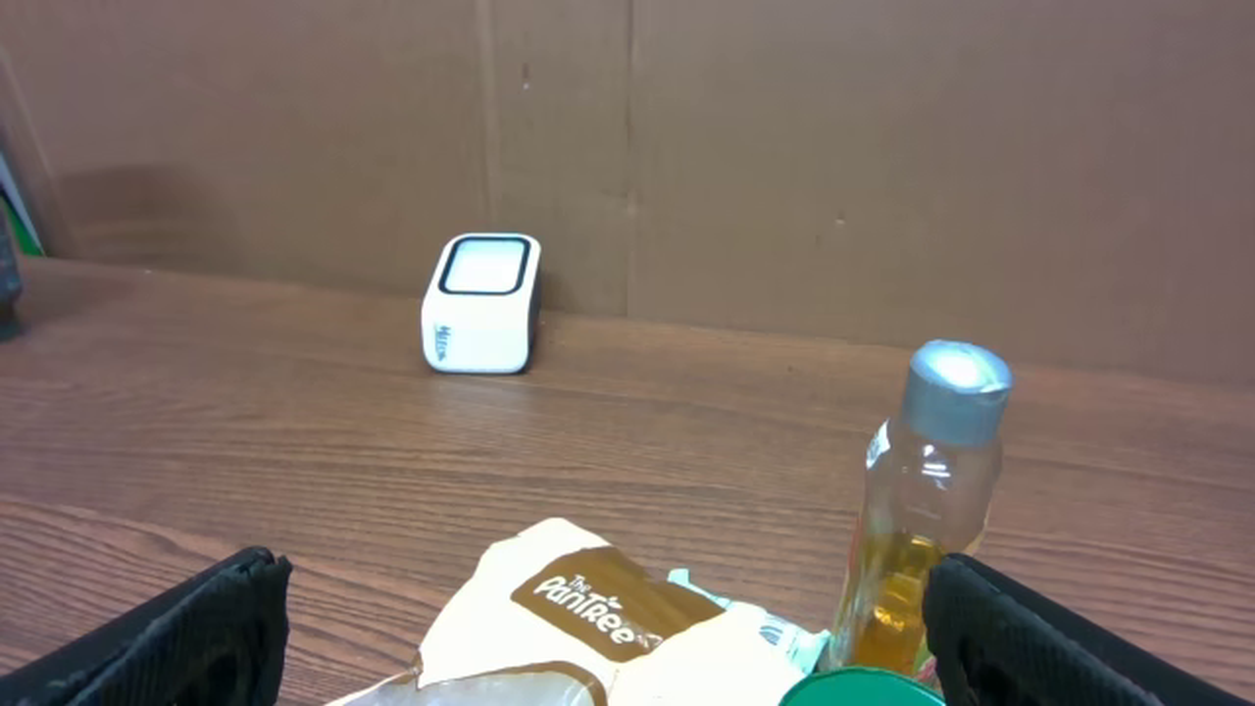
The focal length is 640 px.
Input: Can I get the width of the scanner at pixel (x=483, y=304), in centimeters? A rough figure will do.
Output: 9 cm.
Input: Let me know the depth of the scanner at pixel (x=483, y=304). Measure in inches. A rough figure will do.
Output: 21 in.
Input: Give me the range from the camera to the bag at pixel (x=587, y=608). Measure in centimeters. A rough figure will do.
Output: 25 cm.
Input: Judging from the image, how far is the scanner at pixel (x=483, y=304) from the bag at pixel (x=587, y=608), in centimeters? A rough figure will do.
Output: 32 cm.
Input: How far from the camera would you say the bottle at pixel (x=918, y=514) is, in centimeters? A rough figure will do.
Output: 21 cm.
